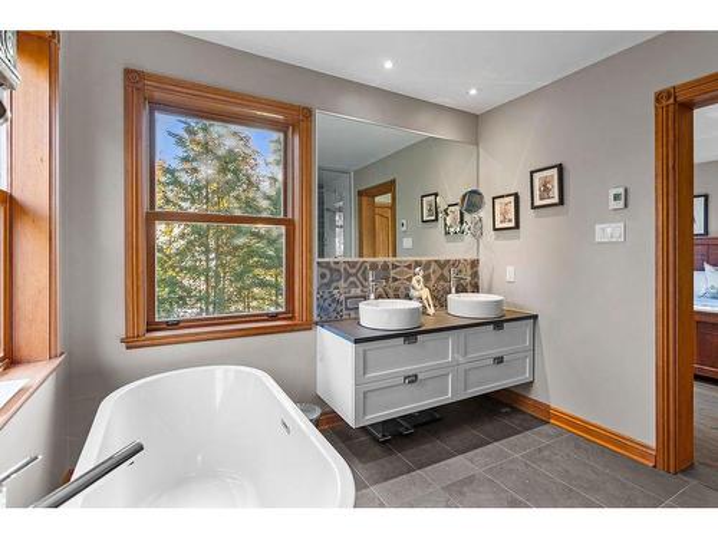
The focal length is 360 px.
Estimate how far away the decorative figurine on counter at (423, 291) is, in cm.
263.5
